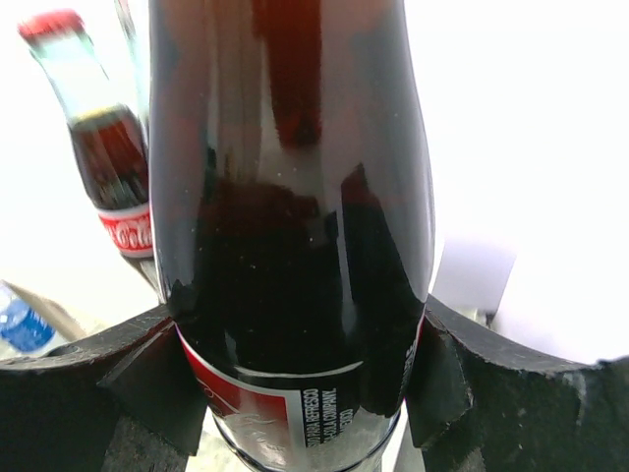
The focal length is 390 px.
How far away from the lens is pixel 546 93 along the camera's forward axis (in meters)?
0.434

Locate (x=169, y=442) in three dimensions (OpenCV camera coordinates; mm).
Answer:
(-37, 51, 94)

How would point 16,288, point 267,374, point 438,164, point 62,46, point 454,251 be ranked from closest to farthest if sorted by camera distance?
1. point 267,374
2. point 62,46
3. point 16,288
4. point 438,164
5. point 454,251

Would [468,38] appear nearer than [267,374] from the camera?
No

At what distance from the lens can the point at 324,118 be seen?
0.199 ft

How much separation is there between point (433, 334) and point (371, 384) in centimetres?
1.9

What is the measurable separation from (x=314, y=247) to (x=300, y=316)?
14 millimetres

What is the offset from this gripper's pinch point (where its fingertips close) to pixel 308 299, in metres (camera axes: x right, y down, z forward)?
(0.003, -0.006, -0.077)

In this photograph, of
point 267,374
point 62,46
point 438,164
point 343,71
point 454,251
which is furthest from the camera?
point 454,251

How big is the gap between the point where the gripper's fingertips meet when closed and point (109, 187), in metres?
0.148

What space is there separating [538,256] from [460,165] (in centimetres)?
17.4

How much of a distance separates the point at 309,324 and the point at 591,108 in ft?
1.540

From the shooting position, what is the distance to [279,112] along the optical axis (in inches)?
2.35

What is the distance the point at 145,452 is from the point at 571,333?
49.4 cm

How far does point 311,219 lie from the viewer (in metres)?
0.067

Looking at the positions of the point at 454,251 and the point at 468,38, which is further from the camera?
the point at 454,251

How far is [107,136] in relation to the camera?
0.694ft

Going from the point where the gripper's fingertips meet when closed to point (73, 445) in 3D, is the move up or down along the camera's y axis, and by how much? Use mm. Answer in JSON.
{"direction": "down", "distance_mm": 16}

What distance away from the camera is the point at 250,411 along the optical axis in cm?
9.1

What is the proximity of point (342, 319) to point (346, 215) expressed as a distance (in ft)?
0.070

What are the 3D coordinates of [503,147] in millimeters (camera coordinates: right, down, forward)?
(231, -111, 488)

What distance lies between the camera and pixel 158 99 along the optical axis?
0.067m

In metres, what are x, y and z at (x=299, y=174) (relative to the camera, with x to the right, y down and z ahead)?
(-0.004, -0.010, 0.064)

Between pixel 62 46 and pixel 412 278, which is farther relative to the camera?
pixel 62 46

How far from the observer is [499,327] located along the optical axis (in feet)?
2.290

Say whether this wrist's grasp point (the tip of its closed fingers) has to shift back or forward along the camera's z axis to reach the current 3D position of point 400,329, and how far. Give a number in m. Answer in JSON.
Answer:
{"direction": "back", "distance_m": 0.062}

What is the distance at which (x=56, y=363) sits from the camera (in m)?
0.063
